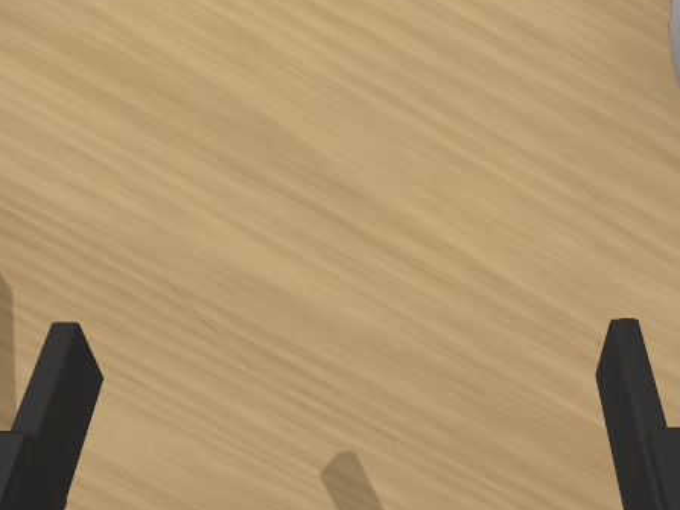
How far left/right must the TCP travel to sit in line with pixel <120, 308>? A rough figure will do. Write numbers in words. Left six centimetres.
How far away from the fingertips is pixel <314, 300>? A rough figure will do. Write numbers in words. Six centimetres.
Given the gripper's current pointing direction, how far ahead of the fingertips is pixel <120, 308>? A rough figure will do. Write numbers in words. Four centimetres.
